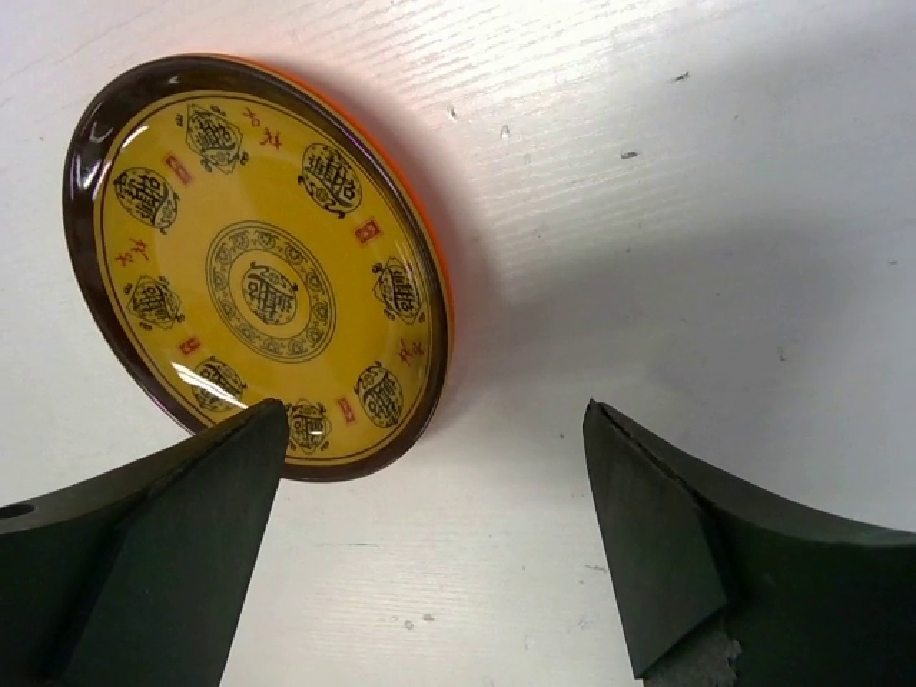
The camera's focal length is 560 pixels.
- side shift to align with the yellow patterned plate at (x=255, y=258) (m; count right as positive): -0.066
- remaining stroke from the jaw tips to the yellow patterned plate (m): 0.068
